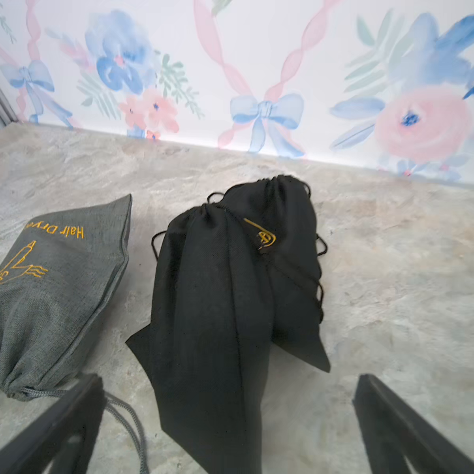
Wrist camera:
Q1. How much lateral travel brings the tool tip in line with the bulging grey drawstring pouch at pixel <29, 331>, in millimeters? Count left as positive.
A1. 222

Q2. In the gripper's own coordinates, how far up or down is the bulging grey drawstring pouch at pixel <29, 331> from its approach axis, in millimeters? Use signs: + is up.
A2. -127

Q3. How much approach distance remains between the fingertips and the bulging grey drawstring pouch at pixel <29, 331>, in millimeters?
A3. 151

